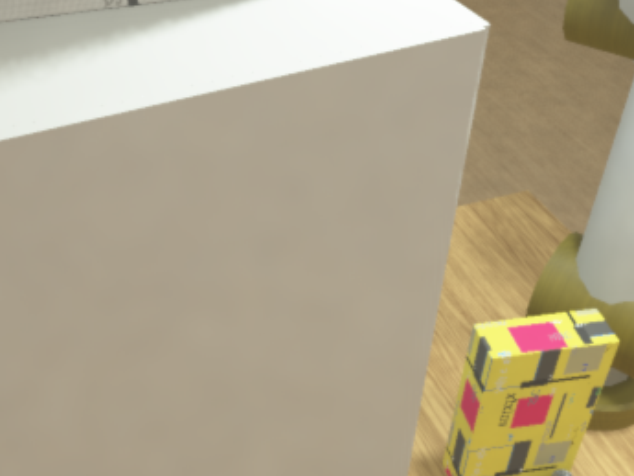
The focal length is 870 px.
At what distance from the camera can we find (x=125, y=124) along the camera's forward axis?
0.242 meters

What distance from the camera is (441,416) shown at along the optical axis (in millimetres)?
834

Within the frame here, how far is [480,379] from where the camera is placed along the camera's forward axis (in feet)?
2.234

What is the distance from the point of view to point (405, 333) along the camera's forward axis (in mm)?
360

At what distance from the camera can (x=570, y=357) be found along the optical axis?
2.214 feet

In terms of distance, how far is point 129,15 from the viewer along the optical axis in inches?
11.33

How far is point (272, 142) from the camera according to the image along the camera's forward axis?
27.0cm
